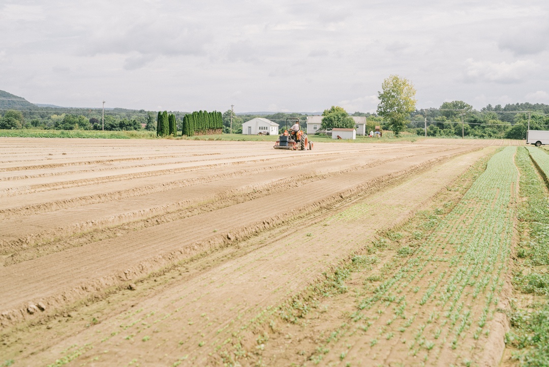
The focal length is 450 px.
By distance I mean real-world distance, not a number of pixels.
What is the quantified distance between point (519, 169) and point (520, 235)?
16712 mm

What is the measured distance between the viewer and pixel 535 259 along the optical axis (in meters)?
7.34

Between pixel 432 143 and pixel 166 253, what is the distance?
2427 inches

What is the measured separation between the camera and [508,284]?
6.18m

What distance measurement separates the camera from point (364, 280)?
632cm

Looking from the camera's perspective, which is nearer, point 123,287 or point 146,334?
point 146,334

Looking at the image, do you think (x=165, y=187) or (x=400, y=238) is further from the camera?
(x=165, y=187)

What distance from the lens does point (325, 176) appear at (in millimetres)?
18703

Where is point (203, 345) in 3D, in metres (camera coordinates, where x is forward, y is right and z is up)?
(4.33, -0.68, -1.54)

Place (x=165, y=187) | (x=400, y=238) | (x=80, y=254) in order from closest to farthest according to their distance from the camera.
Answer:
1. (x=80, y=254)
2. (x=400, y=238)
3. (x=165, y=187)

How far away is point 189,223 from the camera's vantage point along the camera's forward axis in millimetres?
9477

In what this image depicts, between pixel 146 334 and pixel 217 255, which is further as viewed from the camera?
pixel 217 255

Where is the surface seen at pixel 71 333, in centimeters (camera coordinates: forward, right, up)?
(472, -211, -156)

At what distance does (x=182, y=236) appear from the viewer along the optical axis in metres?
8.38

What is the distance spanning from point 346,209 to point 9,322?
26.1ft

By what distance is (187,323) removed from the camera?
4766mm

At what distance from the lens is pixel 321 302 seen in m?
5.57

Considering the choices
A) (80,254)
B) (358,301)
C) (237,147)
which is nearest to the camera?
(358,301)

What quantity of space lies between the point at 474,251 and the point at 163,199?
7.53m

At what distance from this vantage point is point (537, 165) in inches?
1043

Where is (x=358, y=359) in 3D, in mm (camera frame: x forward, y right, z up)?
(4176, 775, -1615)

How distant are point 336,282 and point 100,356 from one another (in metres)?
3.23

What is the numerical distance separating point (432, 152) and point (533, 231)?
3022 centimetres
